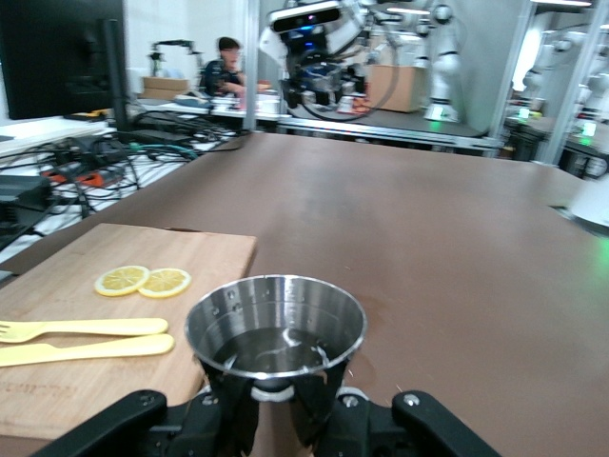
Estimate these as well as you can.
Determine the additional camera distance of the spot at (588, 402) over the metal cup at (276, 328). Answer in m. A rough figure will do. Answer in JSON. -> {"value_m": 0.22}
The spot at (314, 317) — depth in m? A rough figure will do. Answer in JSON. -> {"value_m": 0.12}
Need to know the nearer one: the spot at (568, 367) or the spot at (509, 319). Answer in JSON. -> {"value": "spot at (568, 367)"}
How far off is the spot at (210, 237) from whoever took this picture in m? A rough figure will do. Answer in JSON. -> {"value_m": 0.55}
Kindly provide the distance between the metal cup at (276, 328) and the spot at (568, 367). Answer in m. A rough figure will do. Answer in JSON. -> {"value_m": 0.40}
